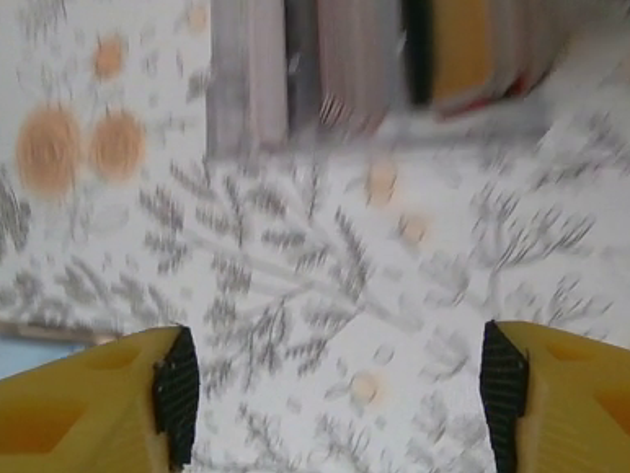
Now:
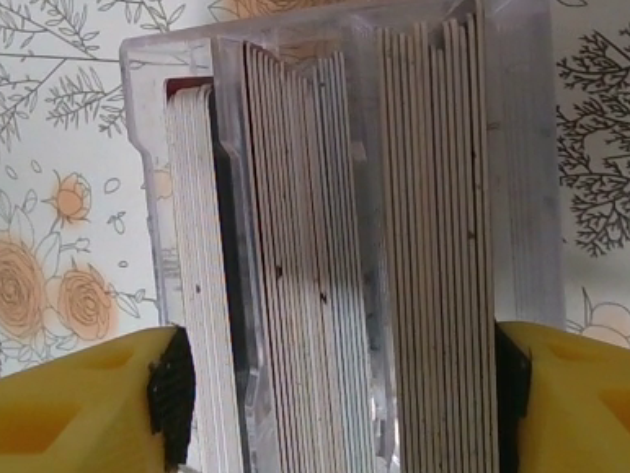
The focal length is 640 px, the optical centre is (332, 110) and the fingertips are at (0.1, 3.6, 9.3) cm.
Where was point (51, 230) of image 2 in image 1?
[88, 89]
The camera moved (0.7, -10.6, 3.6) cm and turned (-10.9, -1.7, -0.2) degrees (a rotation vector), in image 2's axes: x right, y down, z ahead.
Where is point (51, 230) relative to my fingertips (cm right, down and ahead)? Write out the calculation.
Match in image 1: (88, 89)
Lens distortion: small
With the camera's turn undone = (88, 89) rotated by (10.9, 1.7, 0.2) degrees = (104, -35)
Disparity in y = -35 - 230 = -265 px
Pixels from centre = -35 - 110 = -145 px
Depth = (focal length × move down - pixels from centre × move ahead) / disparity = (640 × (-10.6) - (-145) × 3.6) / (-265) = (-6784 - (-522)) / (-265) = -6262 / (-265) = 23.6 cm
Right of the camera ≈ -10.5 cm
Down from the camera ≈ 4.5 cm
Offset = (right, down, depth) - fingertips = (-10.5, 4.5, 23.6) - (0.1, 3.6, 9.3) = (-10.6, 0.9, 14.3) cm
Between the fingers? no
